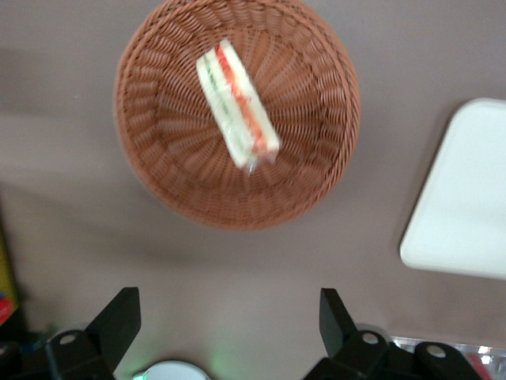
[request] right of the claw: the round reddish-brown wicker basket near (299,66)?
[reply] yes
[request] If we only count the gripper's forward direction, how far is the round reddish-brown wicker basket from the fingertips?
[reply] approximately 24.5cm
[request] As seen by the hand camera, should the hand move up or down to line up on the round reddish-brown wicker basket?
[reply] up
